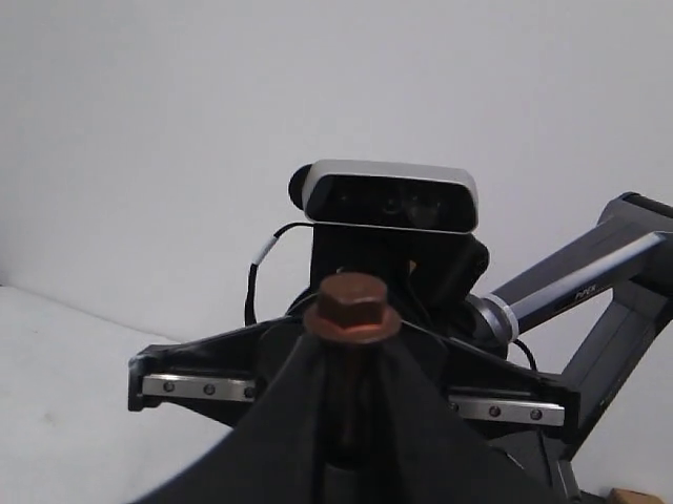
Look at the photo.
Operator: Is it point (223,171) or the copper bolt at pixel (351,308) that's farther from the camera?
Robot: Point (223,171)
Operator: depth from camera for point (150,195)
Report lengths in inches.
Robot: 25.9 inches
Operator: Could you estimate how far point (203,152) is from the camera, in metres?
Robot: 0.633 metres
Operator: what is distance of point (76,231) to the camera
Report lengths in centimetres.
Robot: 68.1 centimetres
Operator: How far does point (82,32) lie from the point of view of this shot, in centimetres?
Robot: 59.1 centimetres
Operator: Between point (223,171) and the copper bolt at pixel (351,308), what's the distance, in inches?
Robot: 22.2 inches
